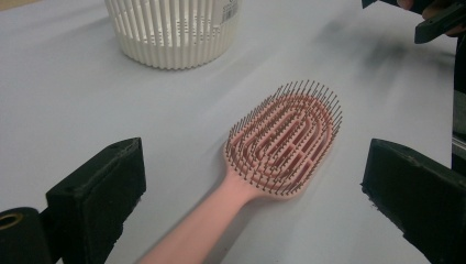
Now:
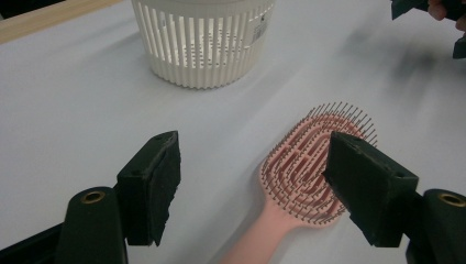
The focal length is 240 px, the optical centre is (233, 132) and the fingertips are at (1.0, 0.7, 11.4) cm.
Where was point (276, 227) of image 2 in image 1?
[235, 195]
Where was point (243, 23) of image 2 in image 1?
[210, 3]
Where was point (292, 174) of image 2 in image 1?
[257, 148]
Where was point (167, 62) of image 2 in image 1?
[136, 42]
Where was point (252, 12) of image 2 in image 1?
out of view
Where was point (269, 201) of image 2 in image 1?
[230, 172]
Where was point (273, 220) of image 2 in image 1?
[232, 189]
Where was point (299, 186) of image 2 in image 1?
[263, 159]
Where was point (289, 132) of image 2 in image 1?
[257, 111]
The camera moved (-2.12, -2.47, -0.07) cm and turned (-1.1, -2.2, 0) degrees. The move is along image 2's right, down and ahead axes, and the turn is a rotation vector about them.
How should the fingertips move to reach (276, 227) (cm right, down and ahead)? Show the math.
In image 1: (235, 195)
Lens distortion: small
Without the rotation = (235, 195) rotated by (1.1, 2.2, 0) degrees = (244, 190)
Parallax in y = 190 - 227 = -37 px
Pixels from centre = 190 - 132 = 58 px
Depth = (focal length × move down - pixels from centre × move ahead) / parallax = (240 × (-2.47) - 58 × (-0.07)) / (-37) = (-592.8 - (-4.06)) / (-37) = -588.74 / (-37) = 15.9 cm
Right of the camera = (x - centre x) × depth / focal length = (276 - 233) × 15.9 / 240 = 2.8 cm
Down from the camera = (y - centre y) × depth / focal length = (227 - 132) × 15.9 / 240 = 6.3 cm
From the fingertips = (right, down, depth) - fingertips = (2.8, 6.3, 15.9) - (1.0, 0.7, 11.4) = (1.8, 5.6, 4.5) cm
Between the fingers? no
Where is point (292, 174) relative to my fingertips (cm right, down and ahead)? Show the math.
In image 1: (257, 148)
Lens distortion: small
Without the rotation = (257, 148) rotated by (1.1, 2.2, 0) degrees = (266, 143)
Parallax in y = 143 - 174 = -31 px
Pixels from centre = 143 - 132 = 11 px
Depth = (focal length × move down - pixels from centre × move ahead) / parallax = (240 × (-2.47) - 11 × (-0.07)) / (-31) = (-592.8 - (-0.77)) / (-31) = -592.03 / (-31) = 19.1 cm
Right of the camera = (x - centre x) × depth / focal length = (292 - 233) × 19.1 / 240 = 4.7 cm
Down from the camera = (y - centre y) × depth / focal length = (174 - 132) × 19.1 / 240 = 3.3 cm
From the fingertips = (right, down, depth) - fingertips = (4.7, 3.3, 19.1) - (1.0, 0.7, 11.4) = (3.7, 2.6, 7.7) cm
Between the fingers? no
